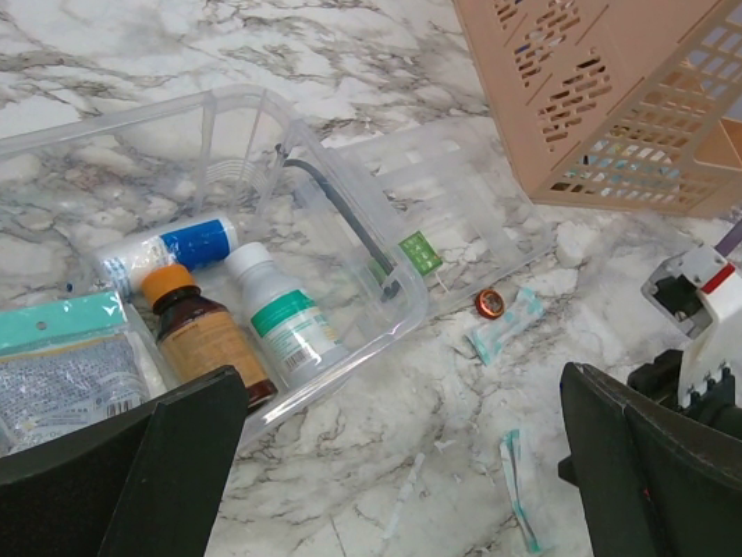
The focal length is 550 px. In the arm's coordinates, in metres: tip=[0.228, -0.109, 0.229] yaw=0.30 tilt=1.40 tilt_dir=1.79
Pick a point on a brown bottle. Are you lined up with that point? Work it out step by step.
Brown bottle: pixel (202, 334)
Going straight down, the gripper lands at: (253, 502)
Offset right in the image ≈ -0.048 m
Offset up in the image ≈ 0.079 m
Image right, in the arm's axes = (cos(yaw), sin(yaw)) = (cos(0.30), sin(0.30)) = (0.955, 0.296)
Image up, in the arm's axes = (-sin(yaw), cos(yaw)) = (-0.296, 0.955)
Move = offset right × image right + offset up × image up = -0.048 × (0.955, 0.296) + 0.079 × (-0.296, 0.955) = (-0.069, 0.061) m
Goal = tip + move = (0.228, -0.109) + (-0.069, 0.061) = (0.159, -0.048) m
Distance to move = √((-0.069)² + 0.061²) = 0.092 m
Lined up (within 0.02 m)? 0.092 ≥ 0.02, so no
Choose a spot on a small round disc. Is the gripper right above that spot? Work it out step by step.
Small round disc: pixel (492, 302)
Going straight down, the gripper lands at: (253, 502)
Offset right in the image ≈ 0.172 m
Offset up in the image ≈ 0.173 m
Image right, in the arm's axes = (cos(yaw), sin(yaw)) = (cos(0.30), sin(0.30)) = (0.955, 0.296)
Image up, in the arm's axes = (-sin(yaw), cos(yaw)) = (-0.296, 0.955)
Move = offset right × image right + offset up × image up = 0.172 × (0.955, 0.296) + 0.173 × (-0.296, 0.955) = (0.113, 0.216) m
Goal = tip + move = (0.228, -0.109) + (0.113, 0.216) = (0.341, 0.107) m
Distance to move = √(0.113² + 0.216²) = 0.244 m
Lined up (within 0.02 m)? 0.244 ≥ 0.02, so no
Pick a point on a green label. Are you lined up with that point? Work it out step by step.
Green label: pixel (287, 316)
Going straight down, the gripper lands at: (253, 502)
Offset right in the image ≈ -0.002 m
Offset up in the image ≈ 0.100 m
Image right, in the arm's axes = (cos(yaw), sin(yaw)) = (cos(0.30), sin(0.30)) = (0.955, 0.296)
Image up, in the arm's axes = (-sin(yaw), cos(yaw)) = (-0.296, 0.955)
Move = offset right × image right + offset up × image up = -0.002 × (0.955, 0.296) + 0.100 × (-0.296, 0.955) = (-0.032, 0.095) m
Goal = tip + move = (0.228, -0.109) + (-0.032, 0.095) = (0.196, -0.014) m
Distance to move = √((-0.032)² + 0.095²) = 0.100 m
Lined up (within 0.02 m)? 0.100 ≥ 0.02, so no
